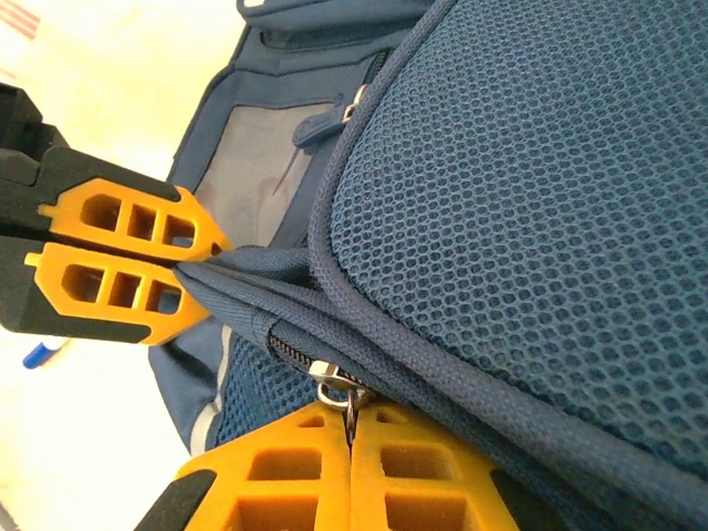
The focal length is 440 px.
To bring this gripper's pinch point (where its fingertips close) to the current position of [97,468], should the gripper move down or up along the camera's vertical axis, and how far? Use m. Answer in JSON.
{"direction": "down", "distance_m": 0.114}

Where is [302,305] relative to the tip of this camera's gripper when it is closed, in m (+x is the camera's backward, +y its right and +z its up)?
(-0.003, -0.012, 0.024)

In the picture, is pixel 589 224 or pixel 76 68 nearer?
pixel 589 224

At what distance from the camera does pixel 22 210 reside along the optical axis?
12.2 cm

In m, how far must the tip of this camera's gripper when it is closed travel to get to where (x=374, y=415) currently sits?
0.013

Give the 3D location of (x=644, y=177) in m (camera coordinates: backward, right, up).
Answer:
(-0.084, 0.057, 0.017)

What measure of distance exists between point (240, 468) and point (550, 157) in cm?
8.3

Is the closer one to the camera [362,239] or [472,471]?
[472,471]

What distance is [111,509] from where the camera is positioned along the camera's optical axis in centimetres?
29.4

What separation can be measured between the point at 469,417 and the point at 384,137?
0.225ft

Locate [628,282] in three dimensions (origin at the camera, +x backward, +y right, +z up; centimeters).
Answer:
(-7.6, 4.9, -0.3)

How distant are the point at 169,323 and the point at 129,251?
0.027 metres

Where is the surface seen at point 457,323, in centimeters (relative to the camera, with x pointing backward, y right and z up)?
(-7.9, 1.9, -1.1)

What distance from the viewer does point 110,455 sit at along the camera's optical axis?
0.306 m

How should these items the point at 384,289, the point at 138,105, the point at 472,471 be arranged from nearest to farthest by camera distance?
the point at 472,471 < the point at 384,289 < the point at 138,105

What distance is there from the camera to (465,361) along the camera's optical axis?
0.076 metres

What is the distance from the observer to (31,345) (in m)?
0.387

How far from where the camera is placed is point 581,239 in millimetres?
80

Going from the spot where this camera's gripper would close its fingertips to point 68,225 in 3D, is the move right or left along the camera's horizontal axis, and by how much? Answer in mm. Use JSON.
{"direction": "left", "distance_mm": 85}

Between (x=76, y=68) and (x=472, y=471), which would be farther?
(x=76, y=68)

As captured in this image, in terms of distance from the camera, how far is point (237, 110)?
0.751ft

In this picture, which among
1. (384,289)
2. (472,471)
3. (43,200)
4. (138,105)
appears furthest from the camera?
(138,105)

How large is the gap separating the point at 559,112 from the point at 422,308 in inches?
2.13

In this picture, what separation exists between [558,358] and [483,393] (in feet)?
0.044

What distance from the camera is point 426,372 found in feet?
0.247

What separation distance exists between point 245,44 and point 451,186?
184mm

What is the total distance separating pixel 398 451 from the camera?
0.072 metres
